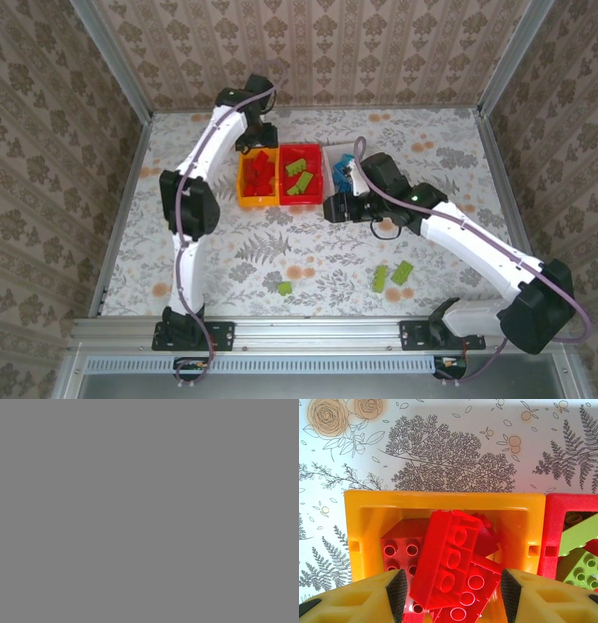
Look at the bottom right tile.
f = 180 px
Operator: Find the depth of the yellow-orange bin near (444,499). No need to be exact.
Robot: roughly 11 cm
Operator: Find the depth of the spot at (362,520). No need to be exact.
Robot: roughly 11 cm
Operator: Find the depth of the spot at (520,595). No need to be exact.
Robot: roughly 7 cm
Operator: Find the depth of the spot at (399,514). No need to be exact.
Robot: roughly 17 cm
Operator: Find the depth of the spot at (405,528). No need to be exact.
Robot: roughly 15 cm
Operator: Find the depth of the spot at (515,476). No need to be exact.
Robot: roughly 18 cm
